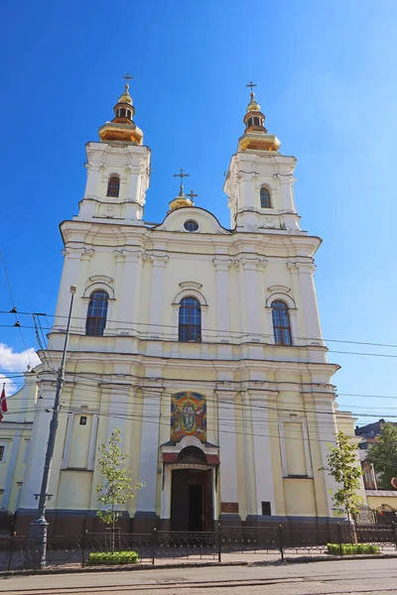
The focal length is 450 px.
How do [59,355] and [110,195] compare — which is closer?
[59,355]

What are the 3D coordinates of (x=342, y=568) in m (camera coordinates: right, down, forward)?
(3.99, 7.50, 12.37)

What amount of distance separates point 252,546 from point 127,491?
5.38m

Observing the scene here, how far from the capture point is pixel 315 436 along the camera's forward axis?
20.2m

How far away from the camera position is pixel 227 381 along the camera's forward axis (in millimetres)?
20875

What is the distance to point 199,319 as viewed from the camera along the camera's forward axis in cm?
2272

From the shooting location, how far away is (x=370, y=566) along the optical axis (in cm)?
1273

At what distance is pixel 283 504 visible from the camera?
738 inches

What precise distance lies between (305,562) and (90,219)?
18.8 m

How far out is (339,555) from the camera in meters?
15.0

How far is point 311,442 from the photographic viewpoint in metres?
20.2

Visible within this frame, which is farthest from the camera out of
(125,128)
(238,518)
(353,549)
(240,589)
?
(125,128)

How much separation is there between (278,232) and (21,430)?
2054cm

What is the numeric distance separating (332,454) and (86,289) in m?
13.8

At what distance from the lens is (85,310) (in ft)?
72.4

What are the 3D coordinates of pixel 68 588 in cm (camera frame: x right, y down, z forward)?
(-269, 604, 928)

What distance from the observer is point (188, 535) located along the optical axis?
17.5 m

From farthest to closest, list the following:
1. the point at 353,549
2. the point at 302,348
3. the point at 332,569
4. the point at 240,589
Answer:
the point at 302,348
the point at 353,549
the point at 332,569
the point at 240,589

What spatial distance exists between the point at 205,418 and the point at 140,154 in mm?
15785

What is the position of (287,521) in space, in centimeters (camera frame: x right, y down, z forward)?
(365, 919, 1838)

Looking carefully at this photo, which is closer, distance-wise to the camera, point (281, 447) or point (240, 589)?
point (240, 589)

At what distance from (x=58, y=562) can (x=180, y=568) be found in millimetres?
3658

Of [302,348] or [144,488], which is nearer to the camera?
[144,488]
